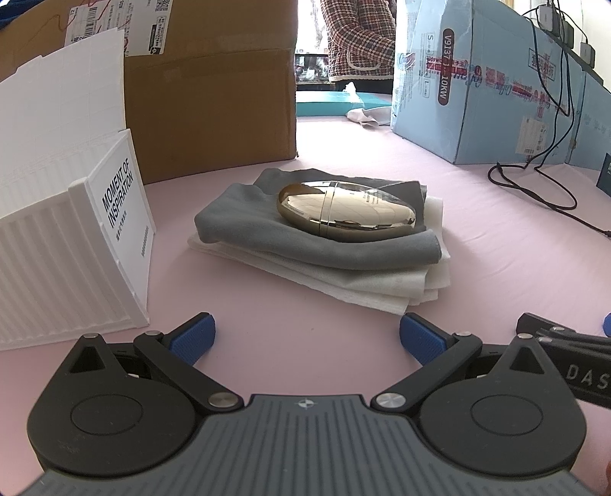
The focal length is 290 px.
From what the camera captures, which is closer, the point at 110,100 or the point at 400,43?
the point at 110,100

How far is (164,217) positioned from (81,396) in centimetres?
23.1

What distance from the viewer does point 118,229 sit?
5.42 inches

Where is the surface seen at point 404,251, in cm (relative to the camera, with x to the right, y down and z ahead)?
(5.8, 0.1, 16.4)

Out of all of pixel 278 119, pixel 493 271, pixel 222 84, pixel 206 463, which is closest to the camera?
pixel 206 463

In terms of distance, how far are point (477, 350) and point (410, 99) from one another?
454mm

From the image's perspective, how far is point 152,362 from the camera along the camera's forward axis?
0.234ft

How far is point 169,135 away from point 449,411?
1.145ft

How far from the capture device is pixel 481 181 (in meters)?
0.331

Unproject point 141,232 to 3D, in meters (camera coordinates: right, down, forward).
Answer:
(-0.124, -0.013, 0.190)

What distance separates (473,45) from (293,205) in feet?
1.133

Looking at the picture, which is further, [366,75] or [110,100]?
[366,75]

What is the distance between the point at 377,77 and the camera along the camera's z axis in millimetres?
900

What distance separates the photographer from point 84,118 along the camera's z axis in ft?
0.521

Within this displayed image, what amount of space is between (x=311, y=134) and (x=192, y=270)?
1.169 ft

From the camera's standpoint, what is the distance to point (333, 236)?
186 mm

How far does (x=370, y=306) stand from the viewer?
0.164 m

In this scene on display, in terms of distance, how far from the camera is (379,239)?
0.181 meters

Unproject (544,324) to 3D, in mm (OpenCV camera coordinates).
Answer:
(140, 45, 120)

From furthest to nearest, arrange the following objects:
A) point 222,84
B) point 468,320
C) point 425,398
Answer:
point 222,84 → point 468,320 → point 425,398

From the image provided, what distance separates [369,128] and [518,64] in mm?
320

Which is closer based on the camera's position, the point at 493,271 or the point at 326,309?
the point at 326,309

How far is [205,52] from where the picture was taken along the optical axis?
24.1 cm
